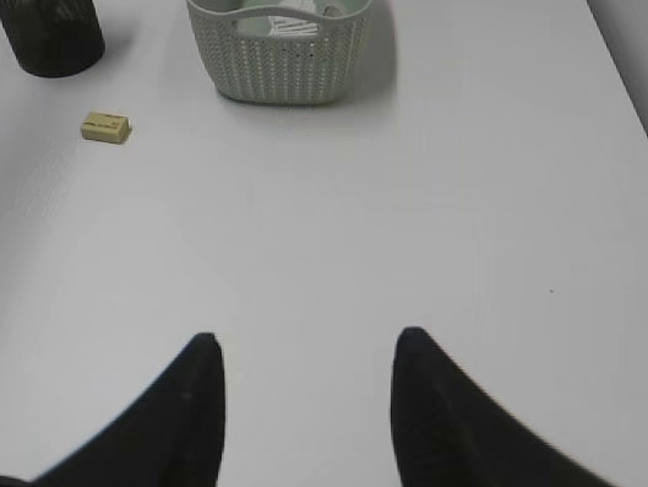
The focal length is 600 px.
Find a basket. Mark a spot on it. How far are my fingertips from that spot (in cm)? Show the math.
Where the fingertips would meet: pixel (311, 378), depth ~ 12.1 cm
Basket: pixel (305, 65), depth ~ 48.1 cm
Forward = object depth - fingertip depth = 48.1 - 12.1 = 36.0 cm
Right of the fingertips ~ -0.8 cm
Down from the fingertips ~ -17.4 cm
Total distance = sqrt(forward**2 + right**2 + down**2) = sqrt(36.0**2 + (-0.8)**2 + (-17.4)**2) = 40.0 cm
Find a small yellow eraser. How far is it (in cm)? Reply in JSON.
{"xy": [109, 128], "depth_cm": 48.4}
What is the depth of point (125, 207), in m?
0.45
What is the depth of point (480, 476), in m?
0.07
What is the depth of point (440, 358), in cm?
10.4
